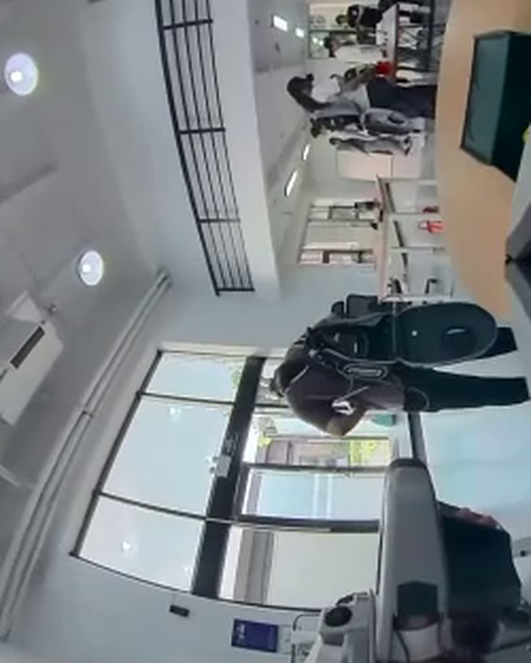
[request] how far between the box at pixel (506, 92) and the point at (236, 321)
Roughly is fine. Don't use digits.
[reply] five hundred thirty centimetres
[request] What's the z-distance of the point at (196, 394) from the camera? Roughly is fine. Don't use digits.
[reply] five hundred six centimetres
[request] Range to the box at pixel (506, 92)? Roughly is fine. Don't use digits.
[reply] thirty-three centimetres
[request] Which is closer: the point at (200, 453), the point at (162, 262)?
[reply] the point at (200, 453)
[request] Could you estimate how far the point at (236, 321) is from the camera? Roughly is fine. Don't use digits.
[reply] five hundred fifty-five centimetres
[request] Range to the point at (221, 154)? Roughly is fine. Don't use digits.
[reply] four hundred twenty-three centimetres
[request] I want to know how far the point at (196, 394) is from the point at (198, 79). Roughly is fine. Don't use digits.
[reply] four hundred forty-eight centimetres
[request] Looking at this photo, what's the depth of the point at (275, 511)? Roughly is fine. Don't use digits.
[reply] three hundred eighty-four centimetres
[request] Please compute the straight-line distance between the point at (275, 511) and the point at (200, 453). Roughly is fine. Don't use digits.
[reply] one hundred twenty-two centimetres
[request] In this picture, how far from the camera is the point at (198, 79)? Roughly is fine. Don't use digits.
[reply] three hundred fifty-four centimetres
